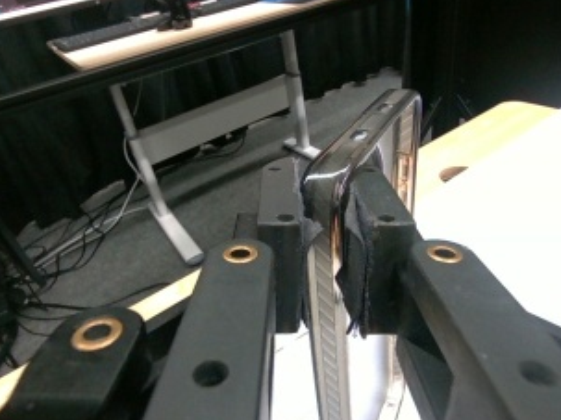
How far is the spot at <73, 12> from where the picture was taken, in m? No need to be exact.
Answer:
Around 1.4 m.
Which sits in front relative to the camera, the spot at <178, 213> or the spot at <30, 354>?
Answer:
That would be the spot at <30, 354>.
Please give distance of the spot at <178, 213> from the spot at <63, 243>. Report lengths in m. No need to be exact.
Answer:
I get 0.5 m.
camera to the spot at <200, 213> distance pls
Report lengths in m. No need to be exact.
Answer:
The spot at <200, 213> sits about 1.7 m away.
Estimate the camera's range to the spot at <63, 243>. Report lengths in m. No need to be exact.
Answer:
That's 1.7 m.
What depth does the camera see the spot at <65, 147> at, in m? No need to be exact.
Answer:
It's 1.8 m away.
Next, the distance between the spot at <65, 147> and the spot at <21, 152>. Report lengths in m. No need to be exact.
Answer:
~0.2 m
